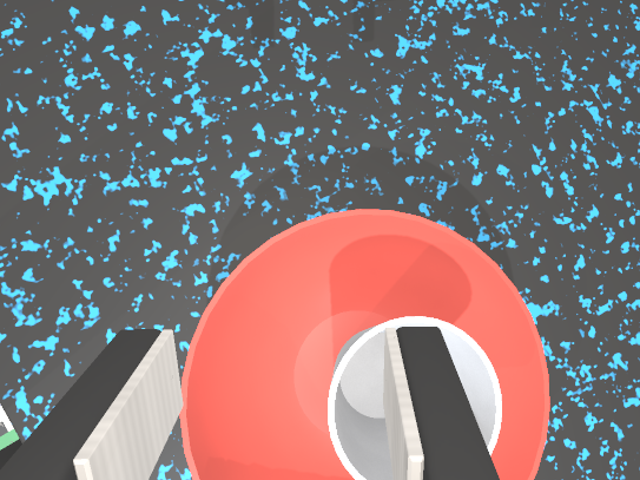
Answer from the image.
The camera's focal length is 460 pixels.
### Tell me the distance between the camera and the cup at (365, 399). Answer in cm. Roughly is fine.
28 cm.

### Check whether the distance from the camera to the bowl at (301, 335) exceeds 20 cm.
Yes.

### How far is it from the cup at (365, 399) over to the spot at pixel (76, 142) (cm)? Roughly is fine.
24 cm.

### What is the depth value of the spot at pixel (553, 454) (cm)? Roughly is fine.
30 cm.

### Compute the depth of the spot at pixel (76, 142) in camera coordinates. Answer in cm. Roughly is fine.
29 cm.

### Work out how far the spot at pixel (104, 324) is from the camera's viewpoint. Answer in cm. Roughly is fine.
28 cm.

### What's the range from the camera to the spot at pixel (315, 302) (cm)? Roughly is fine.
29 cm.

